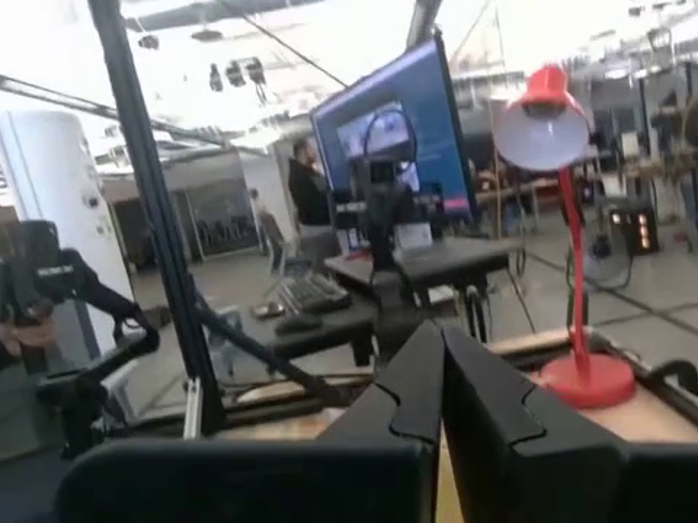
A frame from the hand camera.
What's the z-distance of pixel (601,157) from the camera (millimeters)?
~4528 millimeters.

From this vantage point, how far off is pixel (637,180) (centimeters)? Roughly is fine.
~453 centimeters.

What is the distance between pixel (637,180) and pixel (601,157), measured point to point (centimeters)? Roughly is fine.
~45 centimeters.

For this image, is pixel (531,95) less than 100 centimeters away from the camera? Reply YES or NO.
YES.

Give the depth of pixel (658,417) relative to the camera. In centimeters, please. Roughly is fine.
~61 centimeters.

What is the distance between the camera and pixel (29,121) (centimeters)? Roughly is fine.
~347 centimeters.

